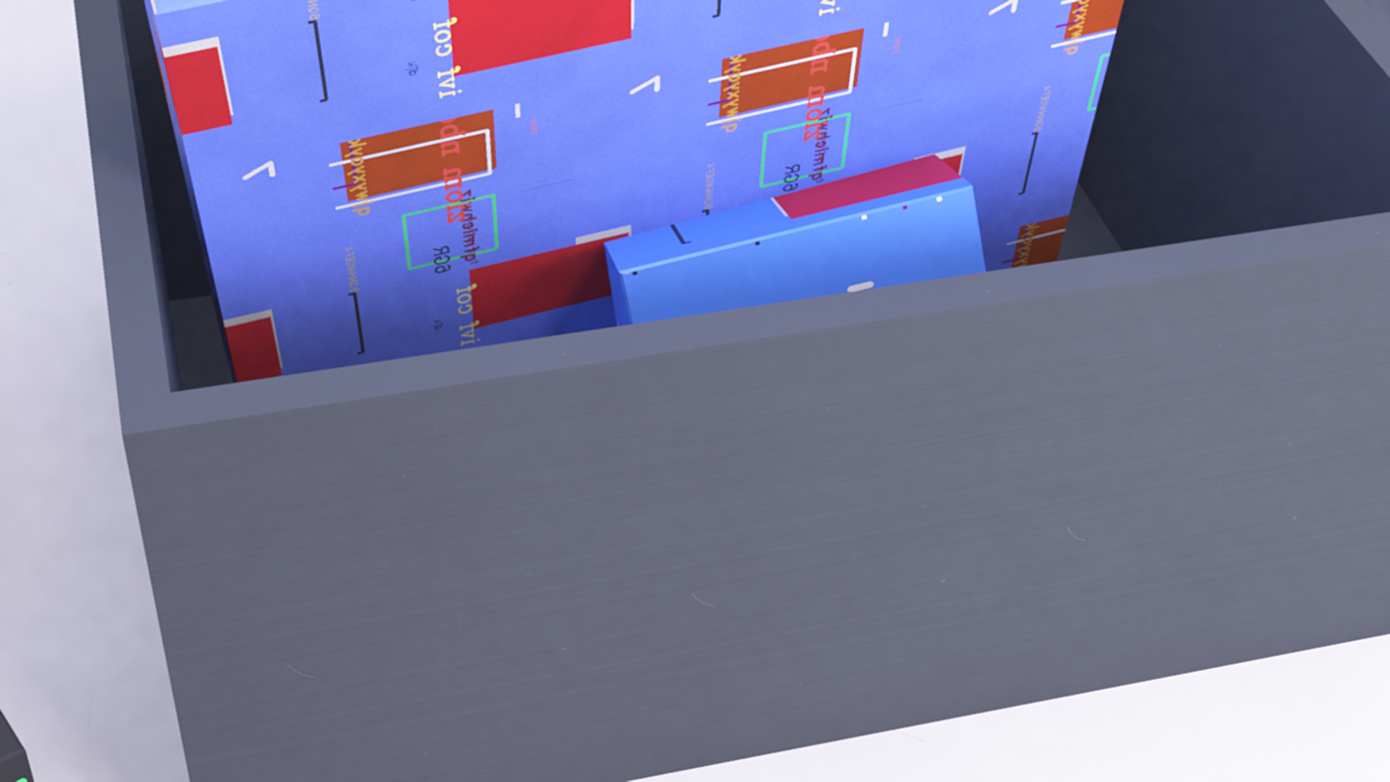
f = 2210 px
Looking at point [1093, 579] and point [305, 57], the camera sits closer to point [305, 57].
Looking at point [841, 775] and point [549, 482], the camera sits closer to point [549, 482].
The image puts point [791, 501] at a depth of 59.5 cm.
In camera coordinates, point [457, 760] has a depth of 63.2 cm.
As far as I can tell, point [366, 779] is 62.7 cm from the camera.
The direct distance between point [1093, 579] and point [549, 482] works out to 18.0 cm.
